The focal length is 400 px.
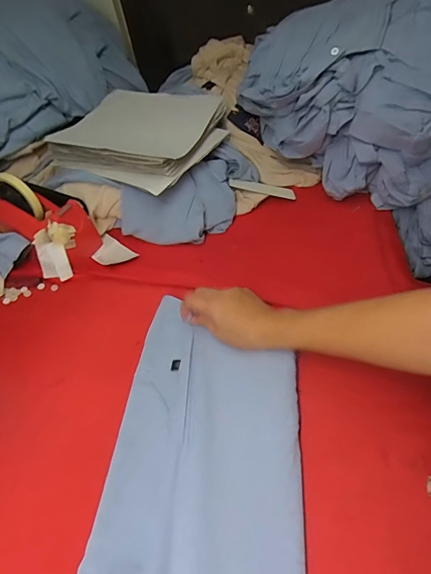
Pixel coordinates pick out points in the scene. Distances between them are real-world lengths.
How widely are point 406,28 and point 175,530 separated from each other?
72.7 cm

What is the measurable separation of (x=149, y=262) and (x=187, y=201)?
121 mm

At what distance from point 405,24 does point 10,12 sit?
27.35 inches

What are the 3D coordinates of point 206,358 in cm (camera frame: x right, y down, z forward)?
(-1.1, 8.9, 49.4)

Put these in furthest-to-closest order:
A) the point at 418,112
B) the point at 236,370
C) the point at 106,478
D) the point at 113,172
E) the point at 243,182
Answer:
the point at 243,182 > the point at 113,172 > the point at 418,112 > the point at 236,370 > the point at 106,478

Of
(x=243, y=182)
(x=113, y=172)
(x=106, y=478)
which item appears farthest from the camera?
(x=243, y=182)

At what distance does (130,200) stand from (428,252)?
52.6 centimetres

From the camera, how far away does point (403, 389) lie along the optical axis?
462mm

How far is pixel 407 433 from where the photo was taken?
423mm

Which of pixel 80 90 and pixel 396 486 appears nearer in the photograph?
pixel 396 486

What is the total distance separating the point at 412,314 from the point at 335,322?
0.074 meters

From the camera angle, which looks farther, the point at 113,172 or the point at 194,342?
the point at 113,172

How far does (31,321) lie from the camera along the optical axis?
0.582m

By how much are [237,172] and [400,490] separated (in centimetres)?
54.4

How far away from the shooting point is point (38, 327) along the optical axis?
57.5 centimetres

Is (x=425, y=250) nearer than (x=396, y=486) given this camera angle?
No

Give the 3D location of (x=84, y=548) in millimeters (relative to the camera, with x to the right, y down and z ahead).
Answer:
(-121, 242, 368)

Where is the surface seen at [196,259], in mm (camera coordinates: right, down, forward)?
(-29, -43, 618)

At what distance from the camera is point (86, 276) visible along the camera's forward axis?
0.611 meters

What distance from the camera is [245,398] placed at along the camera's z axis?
46.0cm

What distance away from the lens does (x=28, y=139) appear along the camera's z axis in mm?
742

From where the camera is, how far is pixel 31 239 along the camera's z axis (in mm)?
632

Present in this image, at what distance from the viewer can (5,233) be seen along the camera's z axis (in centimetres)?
63.4
